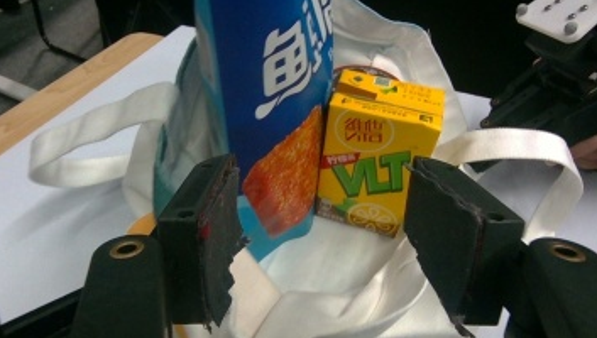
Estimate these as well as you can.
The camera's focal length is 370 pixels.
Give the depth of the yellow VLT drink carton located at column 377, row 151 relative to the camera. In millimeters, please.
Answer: 223 mm
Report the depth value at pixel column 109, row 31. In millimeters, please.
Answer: 1332 mm
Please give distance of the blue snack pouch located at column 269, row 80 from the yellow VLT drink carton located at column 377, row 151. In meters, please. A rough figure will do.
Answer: 0.09 m
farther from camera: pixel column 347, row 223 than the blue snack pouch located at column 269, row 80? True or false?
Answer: true
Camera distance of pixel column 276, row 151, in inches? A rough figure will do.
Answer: 7 in
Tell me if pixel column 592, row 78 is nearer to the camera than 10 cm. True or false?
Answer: false
